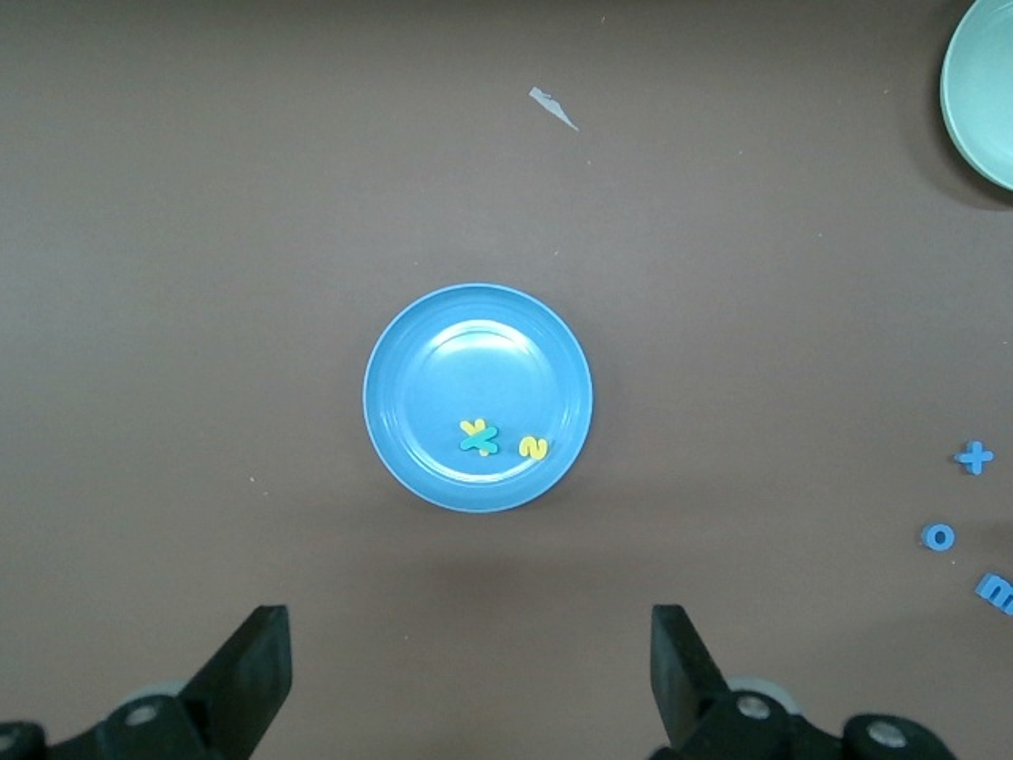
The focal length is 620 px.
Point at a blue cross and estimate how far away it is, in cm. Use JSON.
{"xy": [975, 455], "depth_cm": 54.5}
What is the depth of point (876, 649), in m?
0.560
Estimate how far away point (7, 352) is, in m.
0.551
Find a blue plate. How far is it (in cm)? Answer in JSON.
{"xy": [477, 391], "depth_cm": 54.5}
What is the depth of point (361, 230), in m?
0.545
